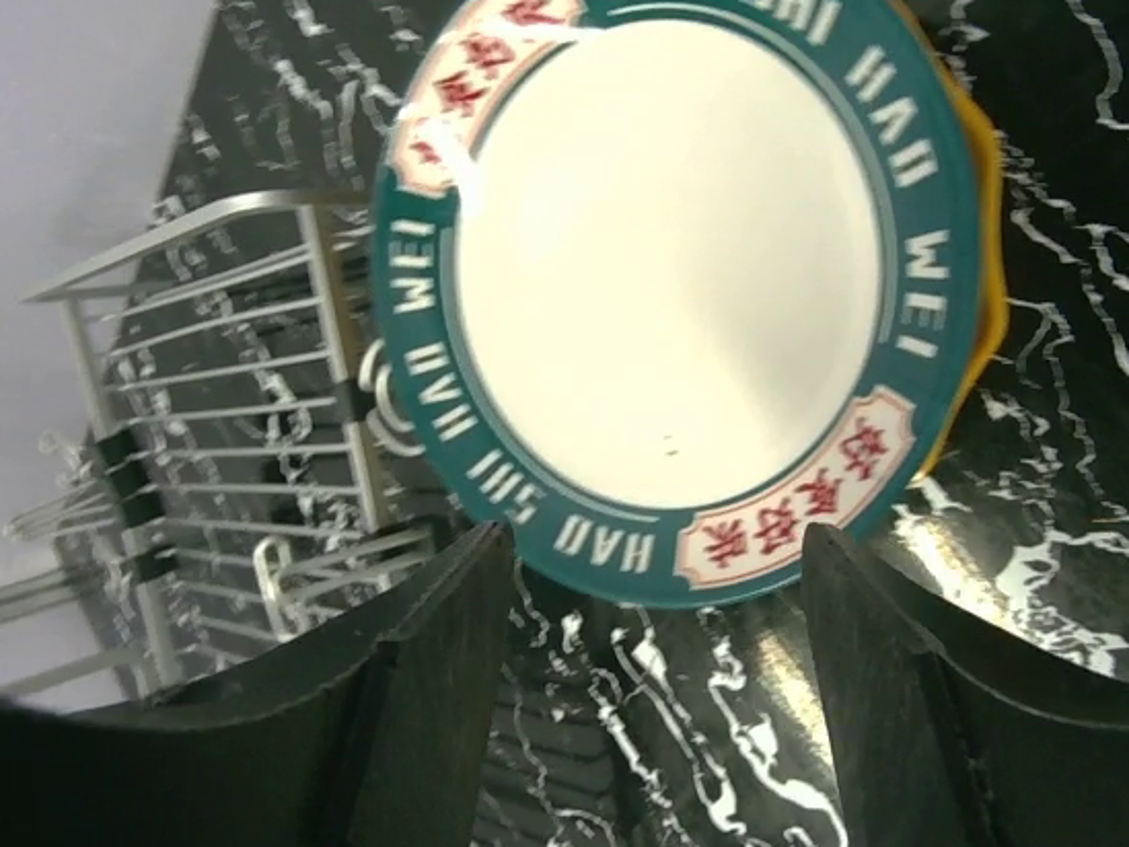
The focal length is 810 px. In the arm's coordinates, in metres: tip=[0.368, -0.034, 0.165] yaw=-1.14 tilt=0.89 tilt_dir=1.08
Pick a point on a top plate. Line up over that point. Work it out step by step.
Top plate: at (677, 274)
Going straight down, the gripper lands at: (852, 457)
Error right in the image ≈ -0.060 m
Error up in the image ≈ 0.049 m
Image right, in the arm's axes = (cos(yaw), sin(yaw)) = (cos(-1.14), sin(-1.14)) = (0.418, -0.909)
Image up, in the arm's axes = (-sin(yaw), cos(yaw)) = (0.909, 0.418)
Move = error right × image right + error up × image up = -0.060 × (0.418, -0.909) + 0.049 × (0.909, 0.418) = (0.019, 0.075) m
Target = tip + move = (0.368, -0.034) + (0.019, 0.075) = (0.387, 0.041) m
Distance to move = √(0.019² + 0.075²) = 0.077 m
Lined up before moving (within 0.02 m)? 0.077 ≥ 0.02, so no
